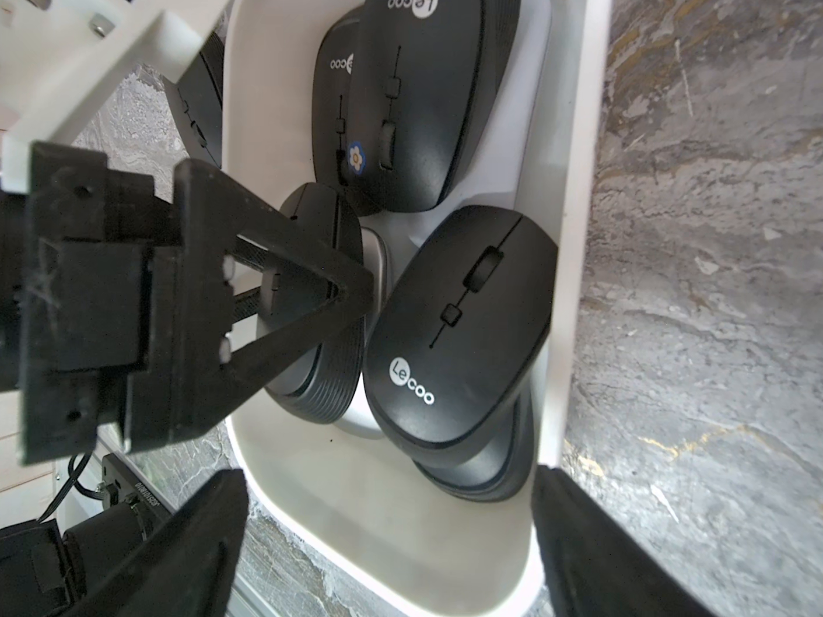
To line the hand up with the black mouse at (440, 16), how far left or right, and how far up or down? 1cm to the right; 10cm up
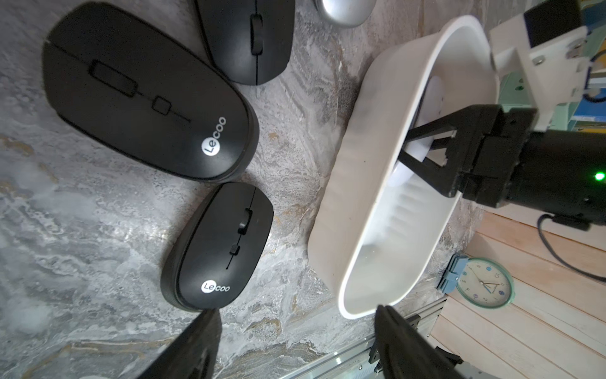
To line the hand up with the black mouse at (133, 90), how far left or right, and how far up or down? 7cm to the left; 8cm up
